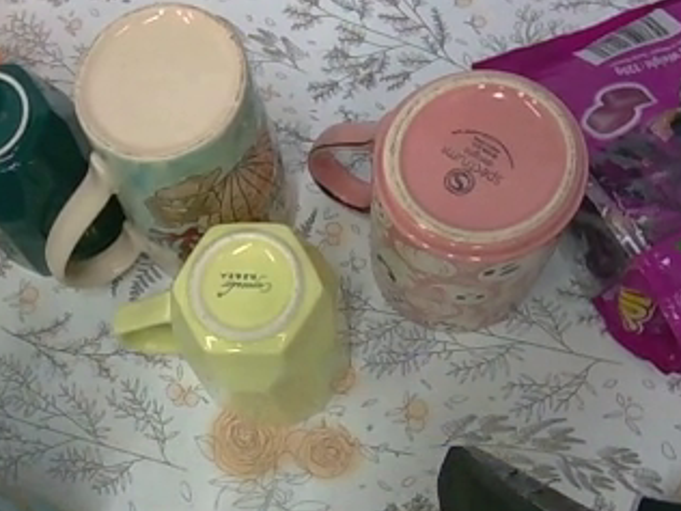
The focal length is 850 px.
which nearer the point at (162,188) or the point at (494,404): the point at (162,188)
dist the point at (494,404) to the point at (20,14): 38 centimeters
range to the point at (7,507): 38 centimeters
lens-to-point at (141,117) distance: 35 centimeters
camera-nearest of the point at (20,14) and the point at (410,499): the point at (410,499)
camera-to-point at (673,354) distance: 41 centimeters
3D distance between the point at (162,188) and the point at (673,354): 24 centimeters
